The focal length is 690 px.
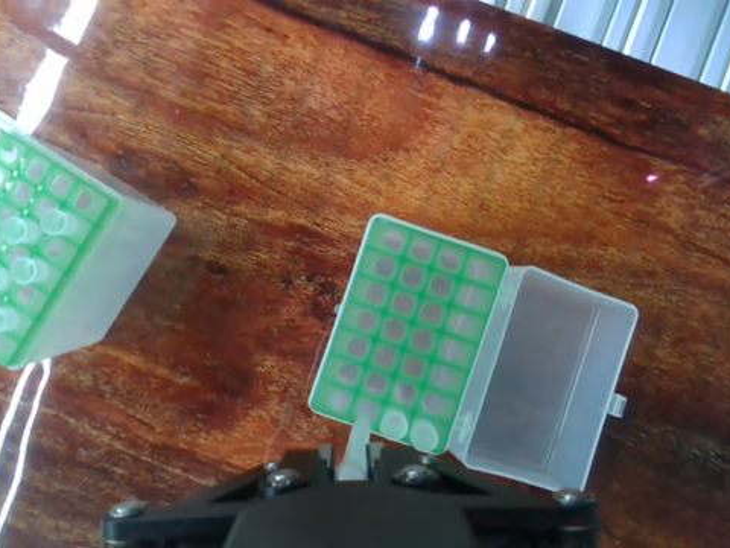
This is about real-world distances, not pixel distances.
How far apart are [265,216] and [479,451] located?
0.779ft

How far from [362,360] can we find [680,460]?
0.923 feet

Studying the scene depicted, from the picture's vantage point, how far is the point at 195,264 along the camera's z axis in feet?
1.755

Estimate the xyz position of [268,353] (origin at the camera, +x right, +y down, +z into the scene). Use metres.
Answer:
(-0.075, 0.062, 0.532)

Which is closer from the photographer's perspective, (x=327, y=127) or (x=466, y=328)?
(x=466, y=328)

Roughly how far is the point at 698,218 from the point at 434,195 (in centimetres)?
19.9

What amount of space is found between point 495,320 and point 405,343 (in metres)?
0.054

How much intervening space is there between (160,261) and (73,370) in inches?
4.30

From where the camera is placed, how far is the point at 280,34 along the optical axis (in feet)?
1.744

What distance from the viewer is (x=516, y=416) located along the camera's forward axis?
0.493 m

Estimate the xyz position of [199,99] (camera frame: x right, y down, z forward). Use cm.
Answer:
(-12.8, -13.6, 53.4)

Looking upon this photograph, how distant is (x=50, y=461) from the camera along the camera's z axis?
1.769 ft

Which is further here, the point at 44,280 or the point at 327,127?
the point at 327,127

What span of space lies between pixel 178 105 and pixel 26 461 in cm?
30.2

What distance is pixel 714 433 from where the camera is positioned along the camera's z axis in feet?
1.699

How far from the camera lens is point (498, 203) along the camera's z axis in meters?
0.525

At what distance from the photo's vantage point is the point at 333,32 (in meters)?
0.530

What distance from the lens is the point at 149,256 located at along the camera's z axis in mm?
520

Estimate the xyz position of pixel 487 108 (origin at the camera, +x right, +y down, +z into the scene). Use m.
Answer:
(0.094, -0.126, 0.525)

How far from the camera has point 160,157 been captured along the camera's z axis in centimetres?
53.6

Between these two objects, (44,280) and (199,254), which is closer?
(44,280)
